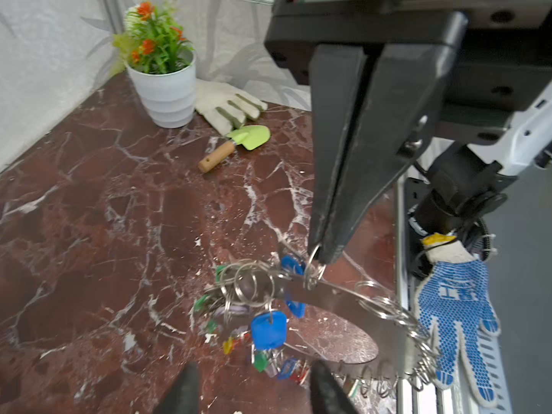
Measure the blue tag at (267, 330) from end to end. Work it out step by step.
Real size ≈ 2.1 cm
Edges: (251, 333), (287, 328)
Size in pixels = √((287 − 251)² + (333 − 328)²) = 36 px
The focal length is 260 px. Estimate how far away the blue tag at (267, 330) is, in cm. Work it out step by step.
Distance from the camera = focal length × real size ÷ size in pixels = 260 × 2.1 ÷ 36 = 15.2 cm
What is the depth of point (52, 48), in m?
0.545
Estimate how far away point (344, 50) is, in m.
0.093
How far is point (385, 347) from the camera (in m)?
0.140
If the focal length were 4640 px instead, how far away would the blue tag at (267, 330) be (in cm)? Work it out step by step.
Distance from the camera = focal length × real size ÷ size in pixels = 4640 × 2.1 ÷ 36 = 270.7 cm
